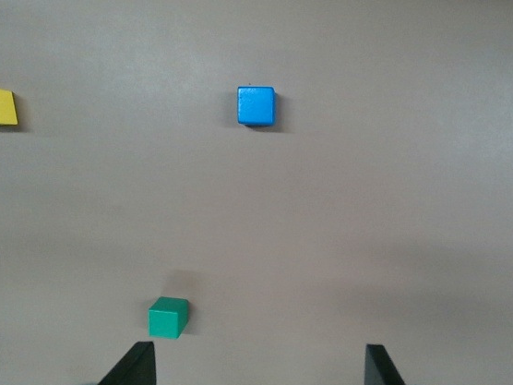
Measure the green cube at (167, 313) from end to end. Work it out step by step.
Real size ≈ 6.5 cm
Edge pixels: (165, 337), (170, 297)
Apparent size = sqrt((170 - 165)^2 + (337 - 297)^2) = 40 px
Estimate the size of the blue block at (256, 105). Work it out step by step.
Real size ≈ 5.3 cm
Edge pixels: (256, 86), (256, 126)
Apparent size = 126 - 86 = 40 px
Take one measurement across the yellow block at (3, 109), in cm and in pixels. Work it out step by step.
Real size ≈ 5.1 cm
Edge pixels: (3, 90), (3, 124)
Apparent size = 124 - 90 = 34 px
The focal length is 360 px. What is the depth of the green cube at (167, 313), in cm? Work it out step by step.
Distance from the camera = focal length * real size / apparent size = 360 * 6.5 / 40 = 58.5 cm
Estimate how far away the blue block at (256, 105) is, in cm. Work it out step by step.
Distance from the camera = focal length * real size / apparent size = 360 * 5.3 / 40 = 47.7 cm
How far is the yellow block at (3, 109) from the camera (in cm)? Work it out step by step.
Distance from the camera = focal length * real size / apparent size = 360 * 5.1 / 34 = 54.0 cm
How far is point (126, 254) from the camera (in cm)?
60.4
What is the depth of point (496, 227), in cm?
57.1
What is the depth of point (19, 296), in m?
0.63
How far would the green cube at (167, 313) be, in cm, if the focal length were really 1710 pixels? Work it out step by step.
Distance from the camera = focal length * real size / apparent size = 1710 * 6.5 / 40 = 277.9 cm
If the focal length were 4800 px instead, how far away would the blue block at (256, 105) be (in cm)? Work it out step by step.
Distance from the camera = focal length * real size / apparent size = 4800 * 5.3 / 40 = 636.0 cm
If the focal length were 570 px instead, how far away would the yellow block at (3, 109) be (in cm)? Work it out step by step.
Distance from the camera = focal length * real size / apparent size = 570 * 5.1 / 34 = 85.5 cm
